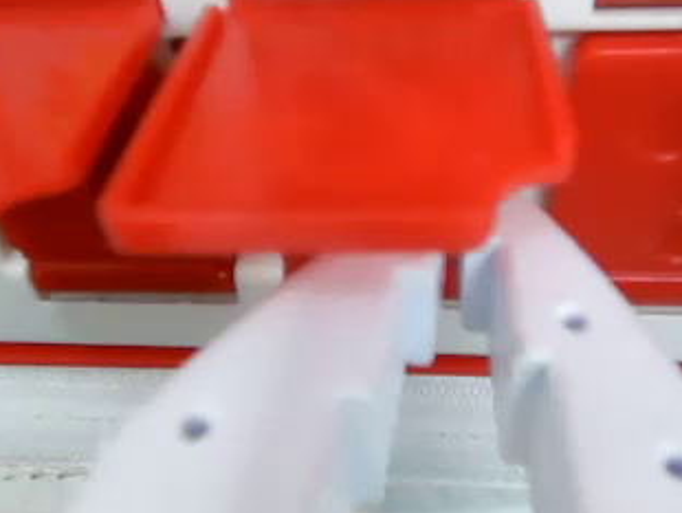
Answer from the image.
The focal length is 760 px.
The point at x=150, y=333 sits ten centimetres from the camera.
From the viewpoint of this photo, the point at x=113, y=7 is seven centimetres away.
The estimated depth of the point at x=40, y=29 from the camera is six centimetres.
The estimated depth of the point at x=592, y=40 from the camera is seven centimetres.
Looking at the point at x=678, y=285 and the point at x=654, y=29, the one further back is the point at x=678, y=285.
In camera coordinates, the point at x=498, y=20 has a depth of six centimetres.
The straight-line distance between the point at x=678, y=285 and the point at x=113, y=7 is seven centimetres.
